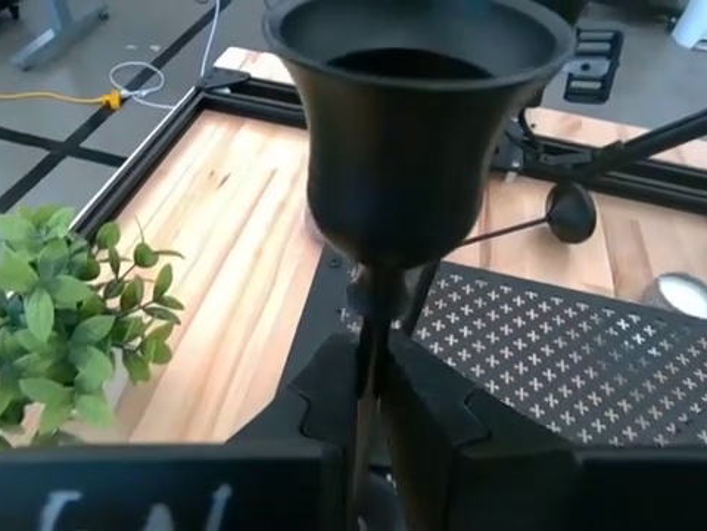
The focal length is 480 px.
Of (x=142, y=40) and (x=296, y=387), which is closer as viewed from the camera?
(x=296, y=387)

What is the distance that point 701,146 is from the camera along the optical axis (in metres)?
0.705

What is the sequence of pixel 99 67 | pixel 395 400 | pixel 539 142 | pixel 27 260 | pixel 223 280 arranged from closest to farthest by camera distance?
1. pixel 395 400
2. pixel 27 260
3. pixel 223 280
4. pixel 539 142
5. pixel 99 67

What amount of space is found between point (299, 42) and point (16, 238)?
25.4cm

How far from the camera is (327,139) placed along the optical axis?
71 mm

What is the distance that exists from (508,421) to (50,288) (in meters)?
0.252

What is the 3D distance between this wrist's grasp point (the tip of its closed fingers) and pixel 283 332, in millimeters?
323

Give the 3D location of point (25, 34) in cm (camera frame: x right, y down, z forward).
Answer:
(-171.2, -120.5, 238.0)

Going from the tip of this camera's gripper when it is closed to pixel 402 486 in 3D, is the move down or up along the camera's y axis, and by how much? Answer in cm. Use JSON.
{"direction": "down", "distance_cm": 1.9}

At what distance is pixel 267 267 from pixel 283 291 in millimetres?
34

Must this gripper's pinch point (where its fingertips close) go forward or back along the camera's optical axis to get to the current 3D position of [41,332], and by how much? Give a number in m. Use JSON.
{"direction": "forward", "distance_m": 0.120}

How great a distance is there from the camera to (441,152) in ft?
0.222

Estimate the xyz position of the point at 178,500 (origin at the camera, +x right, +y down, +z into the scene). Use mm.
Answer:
(-13, 18, 35)

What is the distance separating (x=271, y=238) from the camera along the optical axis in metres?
0.499

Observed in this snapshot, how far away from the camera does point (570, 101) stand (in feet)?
1.273

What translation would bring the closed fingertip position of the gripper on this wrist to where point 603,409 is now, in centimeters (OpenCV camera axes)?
(13.0, 5.7, 15.3)

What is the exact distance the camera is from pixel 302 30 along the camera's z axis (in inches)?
3.14

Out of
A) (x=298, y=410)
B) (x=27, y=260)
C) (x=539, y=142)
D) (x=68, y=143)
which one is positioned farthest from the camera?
(x=68, y=143)

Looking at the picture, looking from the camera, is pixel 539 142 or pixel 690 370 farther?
pixel 539 142

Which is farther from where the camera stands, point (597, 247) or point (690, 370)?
point (597, 247)

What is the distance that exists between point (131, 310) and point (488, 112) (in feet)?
0.993

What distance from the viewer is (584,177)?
602mm

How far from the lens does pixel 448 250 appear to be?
0.271 ft

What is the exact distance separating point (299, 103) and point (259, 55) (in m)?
0.162

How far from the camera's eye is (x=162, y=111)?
2.085m

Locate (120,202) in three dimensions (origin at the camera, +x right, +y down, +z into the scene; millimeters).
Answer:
(-249, -67, 494)
